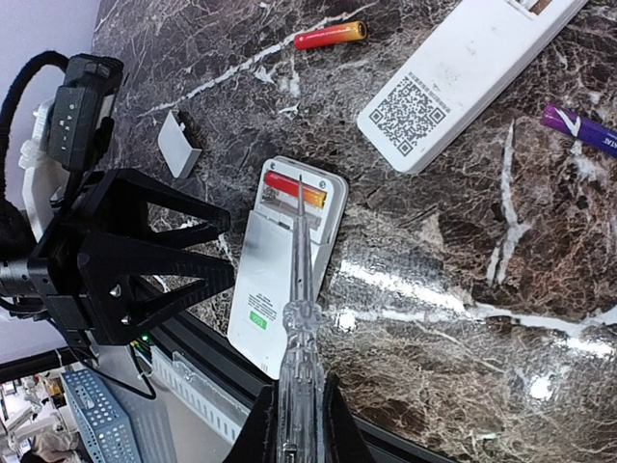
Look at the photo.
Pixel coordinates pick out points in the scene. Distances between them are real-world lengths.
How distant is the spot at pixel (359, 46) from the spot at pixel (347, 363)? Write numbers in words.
Eighteen centimetres
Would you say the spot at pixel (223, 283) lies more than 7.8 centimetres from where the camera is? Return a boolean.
True
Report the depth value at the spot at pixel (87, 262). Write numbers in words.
Twelve centimetres
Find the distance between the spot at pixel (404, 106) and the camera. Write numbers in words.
Thirteen centimetres
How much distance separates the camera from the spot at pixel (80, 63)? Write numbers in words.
Eleven centimetres
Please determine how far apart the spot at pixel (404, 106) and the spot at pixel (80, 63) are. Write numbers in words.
Fourteen centimetres
